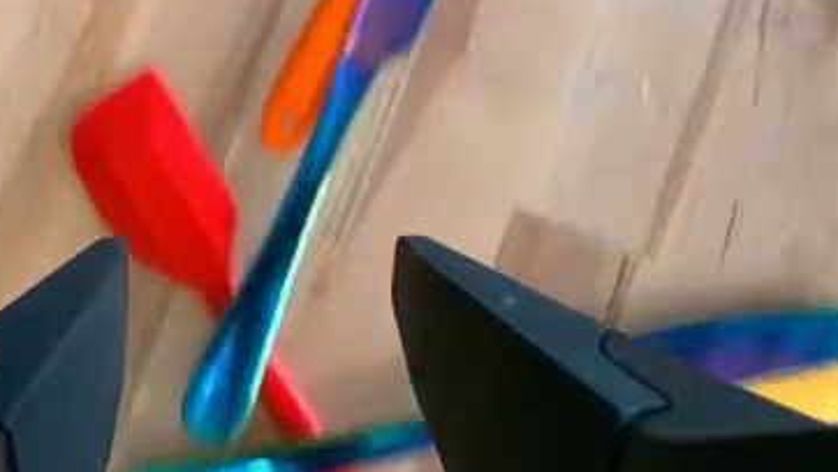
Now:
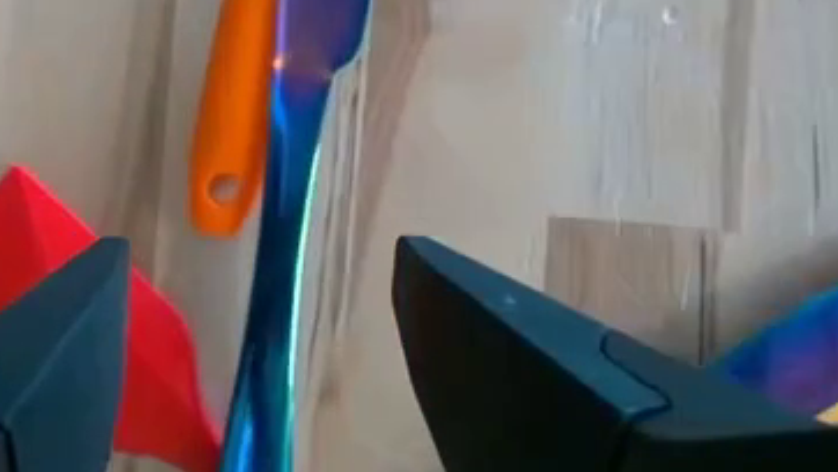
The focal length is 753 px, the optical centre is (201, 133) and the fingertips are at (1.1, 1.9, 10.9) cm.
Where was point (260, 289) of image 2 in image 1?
[291, 197]
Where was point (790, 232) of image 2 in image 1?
[695, 269]
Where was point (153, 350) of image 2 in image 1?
[208, 217]
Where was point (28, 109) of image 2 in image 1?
[169, 31]
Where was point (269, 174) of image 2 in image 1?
[318, 123]
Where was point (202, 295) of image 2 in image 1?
[252, 189]
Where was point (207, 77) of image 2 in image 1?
[297, 41]
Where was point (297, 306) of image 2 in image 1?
[311, 222]
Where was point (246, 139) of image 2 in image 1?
[311, 93]
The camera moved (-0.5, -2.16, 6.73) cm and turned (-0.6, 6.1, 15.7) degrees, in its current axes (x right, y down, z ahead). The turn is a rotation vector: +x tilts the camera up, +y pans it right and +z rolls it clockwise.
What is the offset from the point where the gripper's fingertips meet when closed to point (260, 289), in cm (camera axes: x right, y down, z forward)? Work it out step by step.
Same point in image 1: (291, 197)
Lens distortion: small
Without the rotation = (291, 197) rotated by (0.6, -6.1, -15.7) degrees = (224, 173)
Parallax in y = 173 - 289 = -116 px
Pixels from centre = 173 - 133 = 40 px
Depth = (focal length * move down - pixels from centre * move ahead) / parallax = (753 * (-2.16) - 40 * 6.73) / (-116) = (-1626.48 - 269.2) / (-116) = -1895.68 / (-116) = 16.3 cm
Right of the camera = (x - centre x) * depth / focal length = (260 - 201) * 16.3 / 753 = 1.3 cm
Down from the camera = (y - centre y) * depth / focal length = (289 - 133) * 16.3 / 753 = 3.4 cm
From the fingertips = (right, down, depth) - fingertips = (1.3, 3.4, 16.3) - (1.1, 1.9, 10.9) = (0.2, 1.5, 5.4) cm
Is that point where the fingertips would close? no
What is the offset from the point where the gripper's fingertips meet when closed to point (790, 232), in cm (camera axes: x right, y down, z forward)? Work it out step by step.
Same point in image 1: (695, 269)
Lens distortion: small
Without the rotation = (695, 269) rotated by (0.6, -6.1, -15.7) degrees = (604, 133)
Parallax in x = 604 - 790 = -186 px
Pixels from centre = 604 - 201 = 403 px
Depth = (focal length * move right - pixels from centre * move ahead) / parallax = (753 * (-0.5) - 403 * 6.73) / (-186) = (-376.5 - 2712.19) / (-186) = -3088.69 / (-186) = 16.6 cm
Right of the camera: about 13.2 cm
Down from the camera: about 2.2 cm
From the fingertips = (right, down, depth) - fingertips = (13.2, 2.2, 16.6) - (1.1, 1.9, 10.9) = (12.1, 0.3, 5.7) cm
Is that point where the fingertips would close? no
